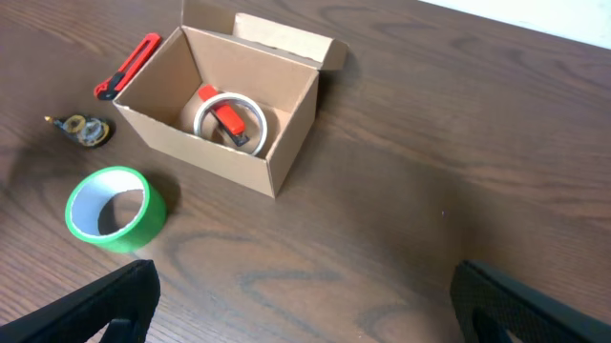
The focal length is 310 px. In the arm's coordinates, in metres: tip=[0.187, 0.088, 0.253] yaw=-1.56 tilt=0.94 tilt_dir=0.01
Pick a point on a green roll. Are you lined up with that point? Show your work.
Green roll: at (115, 180)
Spot straight below the gripper: (302, 324)
Gap right in the image ≈ -0.226 m
Gap up in the image ≈ 0.152 m
Image right, in the arm's axes = (cos(yaw), sin(yaw)) = (cos(-1.56), sin(-1.56)) = (0.011, -1.000)
Image up, in the arm's axes = (-sin(yaw), cos(yaw)) = (1.000, 0.011)
Move = gap right * image right + gap up * image up = -0.226 * (0.011, -1.000) + 0.152 * (1.000, 0.011) = (0.150, 0.228) m
Target = tip + move = (0.187, 0.088) + (0.150, 0.228) = (0.337, 0.316) m
Distance to move = sqrt(0.150^2 + 0.228^2) = 0.273 m
Lined up (within 0.02 m)? 0.273 >= 0.02, so no
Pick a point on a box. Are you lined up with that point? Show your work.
Box: at (232, 50)
Spot straight below the gripper: (302, 324)
Gap right in the image ≈ -0.092 m
Gap up in the image ≈ 0.308 m
Image right, in the arm's axes = (cos(yaw), sin(yaw)) = (cos(-1.56), sin(-1.56)) = (0.011, -1.000)
Image up, in the arm's axes = (-sin(yaw), cos(yaw)) = (1.000, 0.011)
Move = gap right * image right + gap up * image up = -0.092 * (0.011, -1.000) + 0.308 * (1.000, 0.011) = (0.307, 0.095) m
Target = tip + move = (0.187, 0.088) + (0.307, 0.095) = (0.494, 0.183) m
Distance to move = sqrt(0.307^2 + 0.095^2) = 0.321 m
Lined up (within 0.02 m)? 0.321 >= 0.02, so no
